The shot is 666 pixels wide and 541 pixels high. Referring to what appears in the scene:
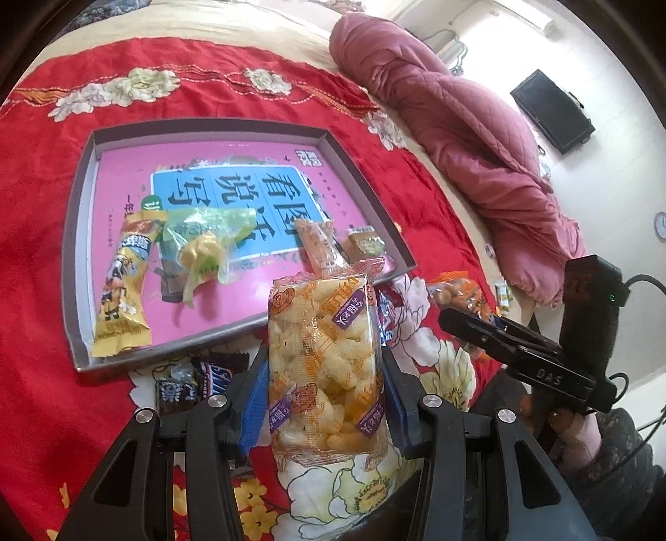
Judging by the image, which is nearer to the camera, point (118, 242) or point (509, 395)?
point (118, 242)

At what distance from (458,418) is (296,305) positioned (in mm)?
78

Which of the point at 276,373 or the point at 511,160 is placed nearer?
the point at 276,373

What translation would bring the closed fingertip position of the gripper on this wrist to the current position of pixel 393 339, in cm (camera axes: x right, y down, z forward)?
(6.5, 1.8, 11.3)

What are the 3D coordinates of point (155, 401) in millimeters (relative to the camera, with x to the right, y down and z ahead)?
(-106, 72, 121)

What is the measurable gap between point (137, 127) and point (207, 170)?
0.098 m

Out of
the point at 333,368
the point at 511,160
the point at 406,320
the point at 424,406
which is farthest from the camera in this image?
the point at 511,160

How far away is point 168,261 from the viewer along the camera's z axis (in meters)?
0.164

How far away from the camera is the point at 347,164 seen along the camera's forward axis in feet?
0.988

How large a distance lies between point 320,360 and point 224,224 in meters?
0.142

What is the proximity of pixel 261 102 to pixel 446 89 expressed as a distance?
51.3 centimetres

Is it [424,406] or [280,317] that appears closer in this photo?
[424,406]

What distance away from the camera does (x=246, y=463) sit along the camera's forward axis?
5.19 inches

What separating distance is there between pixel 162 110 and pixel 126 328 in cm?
27.7

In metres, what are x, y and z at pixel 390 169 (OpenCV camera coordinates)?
(0.109, -0.200, 0.404)

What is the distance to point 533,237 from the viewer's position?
18.74 inches

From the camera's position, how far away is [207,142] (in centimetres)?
23.2

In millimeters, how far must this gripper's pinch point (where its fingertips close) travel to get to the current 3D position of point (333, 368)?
34

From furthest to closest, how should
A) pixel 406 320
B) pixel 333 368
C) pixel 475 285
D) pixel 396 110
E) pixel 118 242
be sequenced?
pixel 396 110
pixel 406 320
pixel 475 285
pixel 118 242
pixel 333 368

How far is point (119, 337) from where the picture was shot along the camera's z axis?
102mm

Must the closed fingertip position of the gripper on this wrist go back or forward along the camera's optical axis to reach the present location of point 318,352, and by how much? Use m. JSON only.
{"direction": "back", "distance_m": 0.030}

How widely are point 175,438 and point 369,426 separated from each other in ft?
0.234

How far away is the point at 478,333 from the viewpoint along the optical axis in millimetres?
157

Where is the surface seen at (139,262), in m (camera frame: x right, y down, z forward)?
(-0.120, -0.015, 0.131)

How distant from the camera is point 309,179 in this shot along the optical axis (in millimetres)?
285

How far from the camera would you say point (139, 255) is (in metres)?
0.132

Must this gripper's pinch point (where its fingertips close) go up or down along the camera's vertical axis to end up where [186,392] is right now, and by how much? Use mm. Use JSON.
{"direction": "down", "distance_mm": 28}
